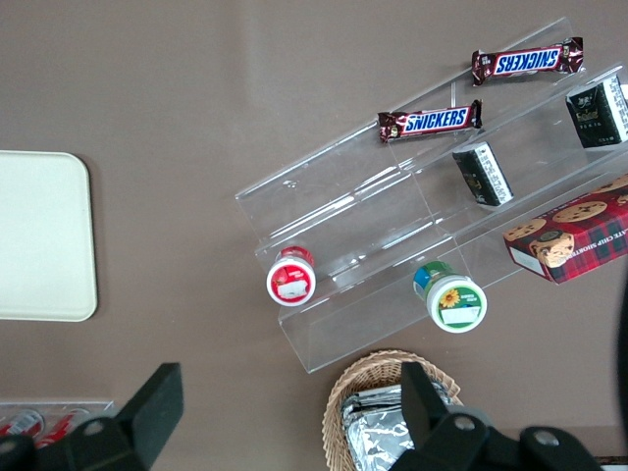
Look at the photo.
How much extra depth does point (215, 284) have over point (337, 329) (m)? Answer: 0.080
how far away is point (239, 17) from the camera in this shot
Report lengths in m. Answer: 0.539
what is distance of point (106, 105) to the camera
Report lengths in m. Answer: 0.558
